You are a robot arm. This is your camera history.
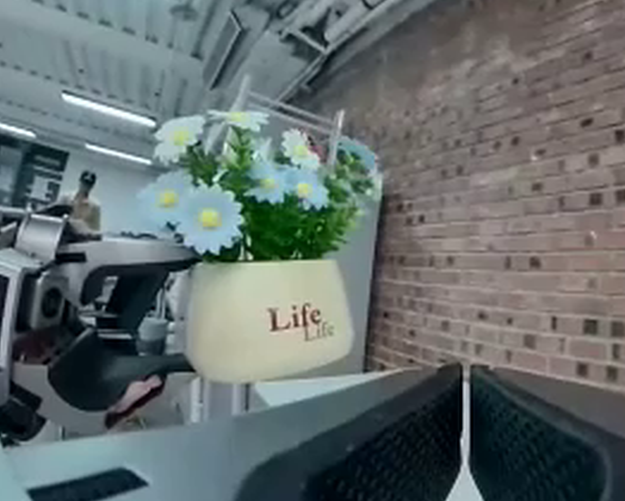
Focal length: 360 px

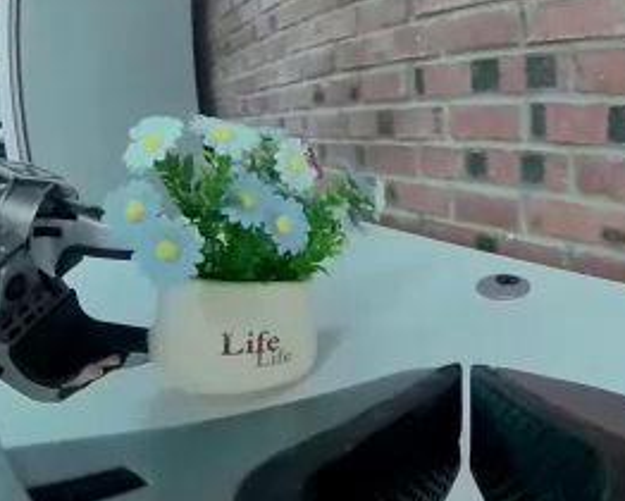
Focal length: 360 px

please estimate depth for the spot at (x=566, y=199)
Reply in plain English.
1 foot, roughly.
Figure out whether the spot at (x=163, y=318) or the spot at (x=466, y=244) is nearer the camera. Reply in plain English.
The spot at (x=163, y=318) is in front.
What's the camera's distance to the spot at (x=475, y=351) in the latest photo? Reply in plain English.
Its depth is about 1 foot.
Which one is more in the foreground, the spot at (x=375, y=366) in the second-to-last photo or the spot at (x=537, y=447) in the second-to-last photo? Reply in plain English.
The spot at (x=537, y=447) in the second-to-last photo, I think.
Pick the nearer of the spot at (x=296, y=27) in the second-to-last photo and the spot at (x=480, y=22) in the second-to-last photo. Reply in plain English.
The spot at (x=480, y=22) in the second-to-last photo sits closer.
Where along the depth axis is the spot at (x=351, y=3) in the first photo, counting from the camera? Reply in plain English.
Looks like 6 feet.
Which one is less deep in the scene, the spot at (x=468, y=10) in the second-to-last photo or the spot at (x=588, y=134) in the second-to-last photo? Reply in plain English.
Pretty sure it's the spot at (x=588, y=134) in the second-to-last photo.
